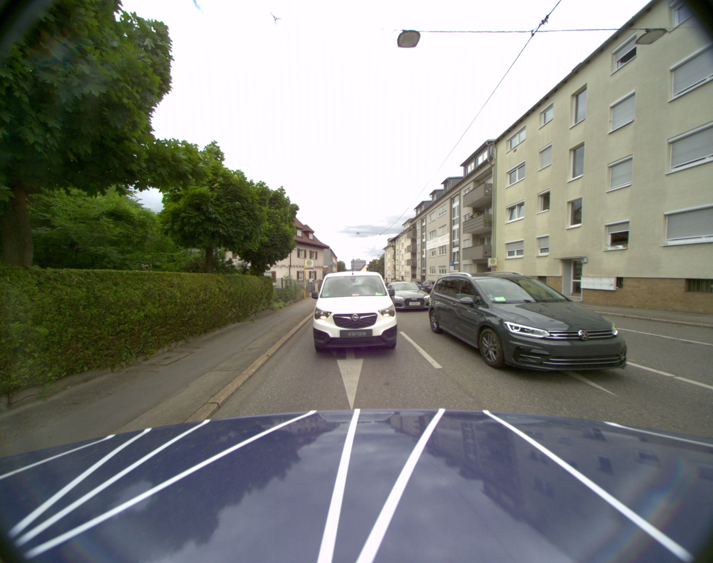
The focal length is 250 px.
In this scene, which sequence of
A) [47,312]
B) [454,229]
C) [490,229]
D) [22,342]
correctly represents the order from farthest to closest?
1. [454,229]
2. [490,229]
3. [47,312]
4. [22,342]

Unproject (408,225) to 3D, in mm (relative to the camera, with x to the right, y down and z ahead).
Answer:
(11503, -13376, 57386)

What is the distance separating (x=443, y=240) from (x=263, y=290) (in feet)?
96.5

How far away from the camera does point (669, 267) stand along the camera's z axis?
10.2 meters

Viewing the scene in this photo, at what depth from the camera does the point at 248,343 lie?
6.49 m

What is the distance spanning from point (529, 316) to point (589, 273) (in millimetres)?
13650

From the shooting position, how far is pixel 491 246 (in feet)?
73.7

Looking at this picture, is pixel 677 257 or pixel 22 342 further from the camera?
pixel 677 257

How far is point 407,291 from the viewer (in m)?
13.7

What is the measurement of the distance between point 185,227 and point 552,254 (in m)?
19.4

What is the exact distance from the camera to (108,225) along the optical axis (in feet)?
26.7

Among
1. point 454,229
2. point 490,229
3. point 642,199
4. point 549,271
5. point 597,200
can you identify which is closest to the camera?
point 642,199

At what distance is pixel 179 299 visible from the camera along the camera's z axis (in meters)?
5.34

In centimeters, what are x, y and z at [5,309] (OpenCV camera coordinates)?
(-380, 27, 270)

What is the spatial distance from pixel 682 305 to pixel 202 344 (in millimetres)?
17022

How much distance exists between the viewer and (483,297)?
5.42 meters

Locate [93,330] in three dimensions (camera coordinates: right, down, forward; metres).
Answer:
(-3.76, 0.66, 3.56)

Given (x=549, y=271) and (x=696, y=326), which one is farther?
(x=549, y=271)

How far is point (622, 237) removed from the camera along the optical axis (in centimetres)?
1281

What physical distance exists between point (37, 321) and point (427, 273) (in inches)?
1649

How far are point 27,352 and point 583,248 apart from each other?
781 inches

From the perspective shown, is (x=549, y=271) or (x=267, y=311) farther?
(x=549, y=271)

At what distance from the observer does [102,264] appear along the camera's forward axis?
9313 mm
